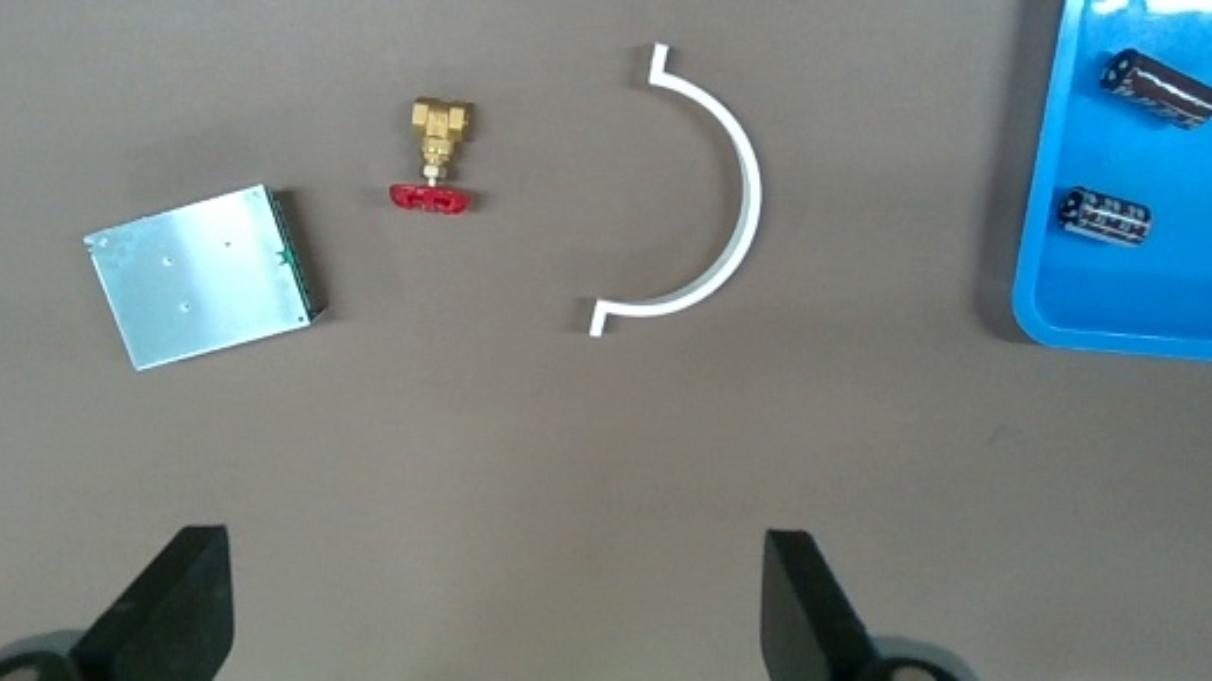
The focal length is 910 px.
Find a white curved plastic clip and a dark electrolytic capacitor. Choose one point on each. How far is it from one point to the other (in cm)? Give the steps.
White curved plastic clip: pixel (735, 253), depth ≈ 59.5 cm
Dark electrolytic capacitor: pixel (1180, 99), depth ≈ 56.2 cm
Difference in the image plane ≈ 29.1 cm
Depth difference = 59.5 − 56.2 = 3.3 cm
Straight-line distance = √(difference in the image plane² + depth difference²) = √(29.1² + 3.3²) = 29.3 cm
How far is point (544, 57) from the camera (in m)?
0.598
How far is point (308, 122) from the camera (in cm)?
61.2
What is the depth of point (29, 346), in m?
0.651
